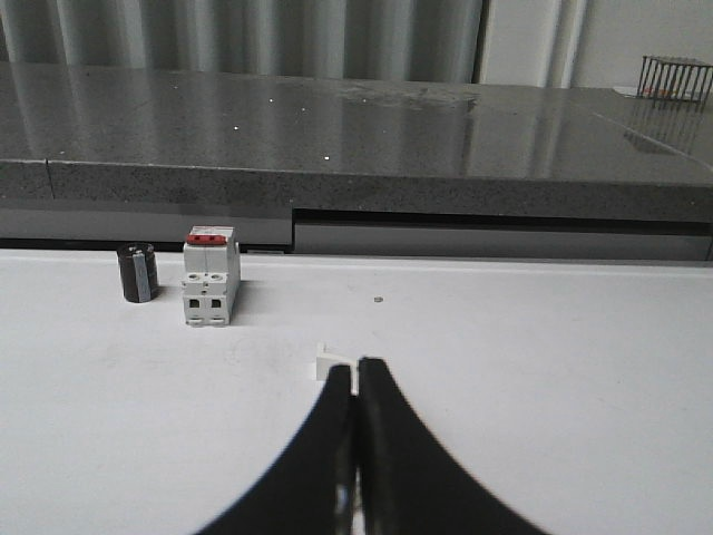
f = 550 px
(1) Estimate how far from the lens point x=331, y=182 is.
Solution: 55.9 cm
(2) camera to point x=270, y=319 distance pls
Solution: 47.4 cm
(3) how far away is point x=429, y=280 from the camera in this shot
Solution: 55.0 cm
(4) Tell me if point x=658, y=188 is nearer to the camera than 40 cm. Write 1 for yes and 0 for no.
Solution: 0
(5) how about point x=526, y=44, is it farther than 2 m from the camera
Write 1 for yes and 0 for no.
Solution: 0
